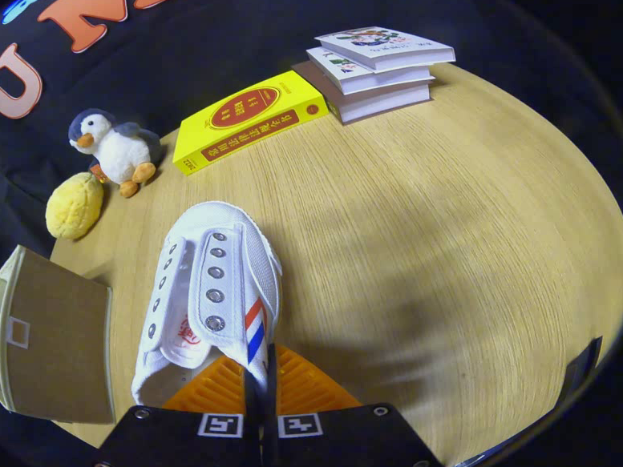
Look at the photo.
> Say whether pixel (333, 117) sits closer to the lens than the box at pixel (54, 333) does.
No
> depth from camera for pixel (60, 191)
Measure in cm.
Estimated at 36.2 cm.
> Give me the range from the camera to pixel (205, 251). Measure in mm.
144 mm from the camera.
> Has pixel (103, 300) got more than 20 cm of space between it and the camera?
Yes
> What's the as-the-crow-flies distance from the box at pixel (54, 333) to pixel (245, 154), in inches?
About 15.7 in, straight-line.
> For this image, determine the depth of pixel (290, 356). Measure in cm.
Estimated at 12.4 cm.
